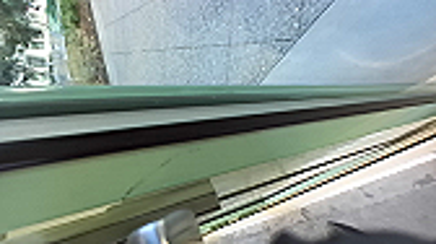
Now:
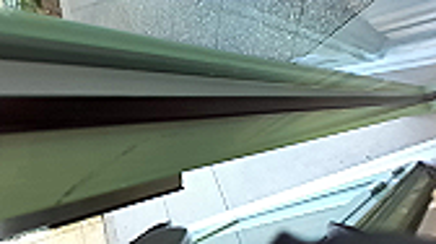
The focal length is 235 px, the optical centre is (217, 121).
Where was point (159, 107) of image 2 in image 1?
moved
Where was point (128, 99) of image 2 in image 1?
moved
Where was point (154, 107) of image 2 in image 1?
moved
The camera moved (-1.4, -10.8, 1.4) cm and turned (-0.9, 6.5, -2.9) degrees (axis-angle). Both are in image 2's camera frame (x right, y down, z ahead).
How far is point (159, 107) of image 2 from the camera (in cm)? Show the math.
Same point in image 1: it moved, so can't triangulate
Depth: about 13.5 cm
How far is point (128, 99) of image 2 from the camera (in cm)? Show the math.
Same point in image 1: it moved, so can't triangulate
Depth: about 12.5 cm
